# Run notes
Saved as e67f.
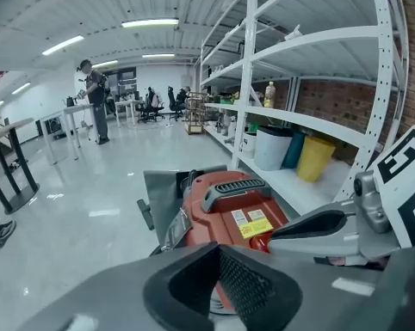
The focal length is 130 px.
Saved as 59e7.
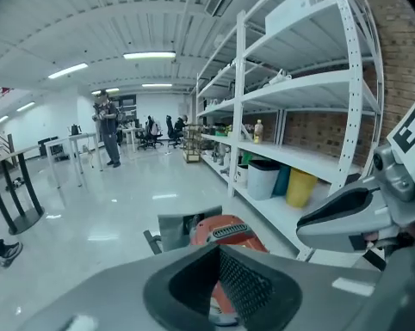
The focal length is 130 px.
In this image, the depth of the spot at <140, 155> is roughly 11.4 ft.
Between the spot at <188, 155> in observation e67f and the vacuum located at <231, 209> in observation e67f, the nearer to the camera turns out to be the vacuum located at <231, 209> in observation e67f.
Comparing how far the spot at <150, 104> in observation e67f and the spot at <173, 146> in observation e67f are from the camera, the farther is the spot at <150, 104> in observation e67f.
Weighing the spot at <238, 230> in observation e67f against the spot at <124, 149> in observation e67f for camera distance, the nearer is the spot at <238, 230> in observation e67f.
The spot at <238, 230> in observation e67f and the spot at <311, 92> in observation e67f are 4.9 ft apart.
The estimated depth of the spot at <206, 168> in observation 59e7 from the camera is 7.8 ft.
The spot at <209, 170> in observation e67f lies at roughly 1.4 ft from the camera.
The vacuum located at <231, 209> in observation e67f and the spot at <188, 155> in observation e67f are 4.7 ft apart.
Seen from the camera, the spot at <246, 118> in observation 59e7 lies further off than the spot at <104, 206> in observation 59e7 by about 2.9 ft.
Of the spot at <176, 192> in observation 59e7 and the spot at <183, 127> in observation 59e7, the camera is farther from the spot at <183, 127> in observation 59e7.
